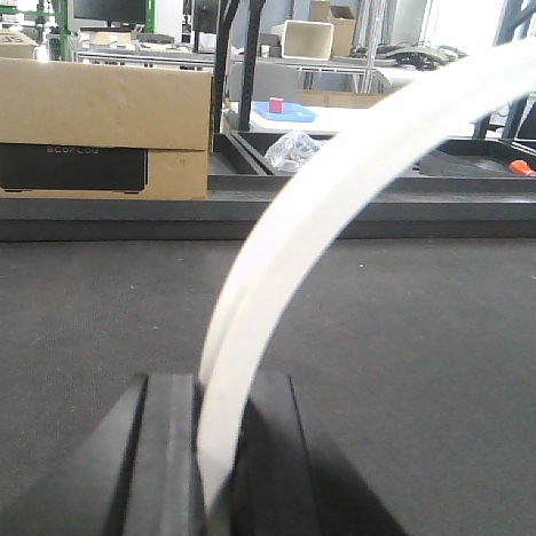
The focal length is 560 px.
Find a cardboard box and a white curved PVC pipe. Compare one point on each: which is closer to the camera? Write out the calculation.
Cardboard box: at (12, 128), depth ≈ 87.8 cm
White curved PVC pipe: at (348, 172), depth ≈ 8.7 cm
Compare the depths: 8.7 < 87.8
Closer to the camera: white curved PVC pipe
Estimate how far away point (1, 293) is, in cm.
78.4
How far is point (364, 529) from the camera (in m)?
0.069
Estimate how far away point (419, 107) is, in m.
0.086
